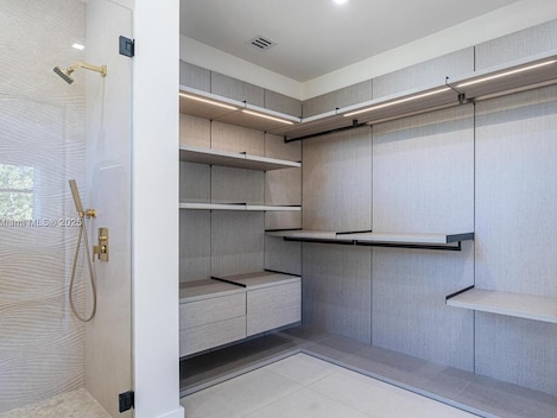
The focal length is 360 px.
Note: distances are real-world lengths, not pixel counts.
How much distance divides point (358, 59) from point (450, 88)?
1421 mm

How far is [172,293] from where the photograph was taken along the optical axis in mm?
2281

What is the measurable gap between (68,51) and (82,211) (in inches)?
40.5

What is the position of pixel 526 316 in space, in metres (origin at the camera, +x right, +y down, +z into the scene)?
(1.49, 0.65, 2.02)

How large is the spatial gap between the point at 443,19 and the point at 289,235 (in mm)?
2286

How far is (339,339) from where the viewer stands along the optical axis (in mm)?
3608

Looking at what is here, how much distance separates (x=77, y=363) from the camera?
260 centimetres

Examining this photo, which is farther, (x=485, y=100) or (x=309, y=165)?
(x=309, y=165)

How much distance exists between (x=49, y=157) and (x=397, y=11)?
8.88ft

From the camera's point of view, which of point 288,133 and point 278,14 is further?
point 288,133

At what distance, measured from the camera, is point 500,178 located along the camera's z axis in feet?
8.59

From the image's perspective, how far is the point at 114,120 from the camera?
7.71ft

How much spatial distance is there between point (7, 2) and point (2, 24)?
123mm

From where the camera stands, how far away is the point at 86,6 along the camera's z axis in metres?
2.67

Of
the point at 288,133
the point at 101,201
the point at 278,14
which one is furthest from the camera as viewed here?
the point at 288,133

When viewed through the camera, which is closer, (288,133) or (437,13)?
(437,13)

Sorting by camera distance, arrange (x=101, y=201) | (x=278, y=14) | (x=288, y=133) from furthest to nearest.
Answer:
(x=288, y=133) > (x=278, y=14) > (x=101, y=201)

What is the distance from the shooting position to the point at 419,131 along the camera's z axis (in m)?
3.14

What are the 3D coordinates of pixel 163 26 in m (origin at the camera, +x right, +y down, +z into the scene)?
(-0.68, -1.09, 2.29)

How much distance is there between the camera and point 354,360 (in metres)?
3.07

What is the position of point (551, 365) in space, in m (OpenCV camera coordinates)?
(1.90, 1.08, 2.30)

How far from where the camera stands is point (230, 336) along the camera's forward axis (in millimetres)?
2952

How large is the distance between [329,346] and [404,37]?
2.93m
